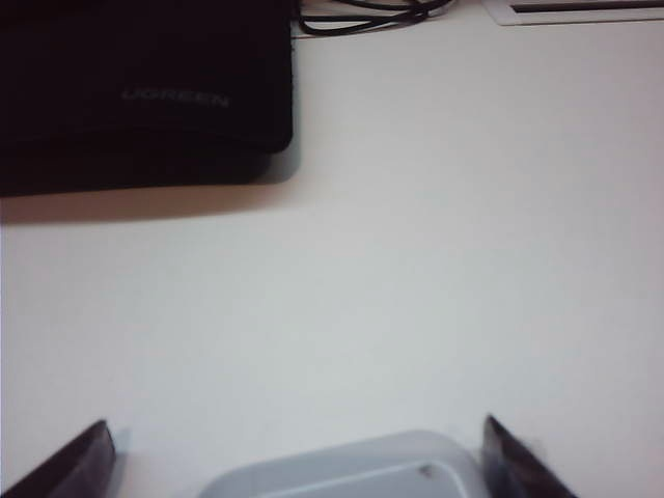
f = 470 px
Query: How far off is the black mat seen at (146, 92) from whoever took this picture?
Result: Depth: 16.4 centimeters.
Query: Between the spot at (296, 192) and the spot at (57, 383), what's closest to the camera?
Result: Closer: the spot at (57, 383)
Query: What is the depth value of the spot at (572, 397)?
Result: About 11.2 centimeters.
